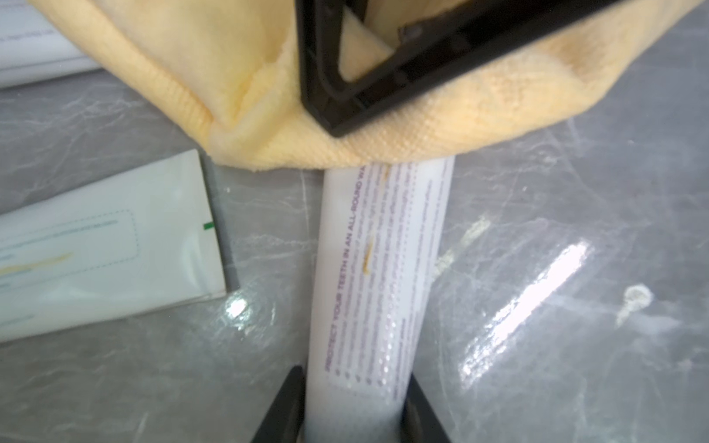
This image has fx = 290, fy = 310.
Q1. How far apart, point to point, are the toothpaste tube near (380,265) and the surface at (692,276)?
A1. 10.2 cm

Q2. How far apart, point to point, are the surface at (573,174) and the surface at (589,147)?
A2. 1.0 cm

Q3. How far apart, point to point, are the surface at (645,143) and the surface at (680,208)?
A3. 2.2 cm

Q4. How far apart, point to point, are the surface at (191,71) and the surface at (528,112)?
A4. 9.9 cm

